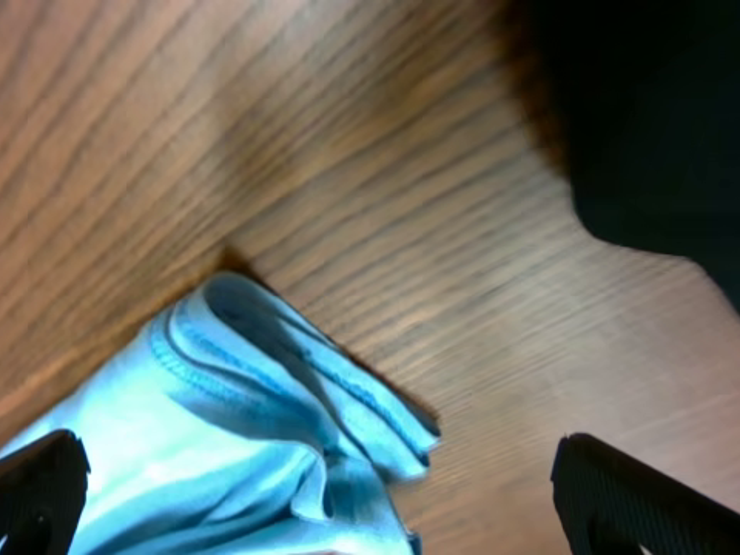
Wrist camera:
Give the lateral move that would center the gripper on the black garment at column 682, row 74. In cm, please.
7.4 right
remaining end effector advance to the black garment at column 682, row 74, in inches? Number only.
1.5
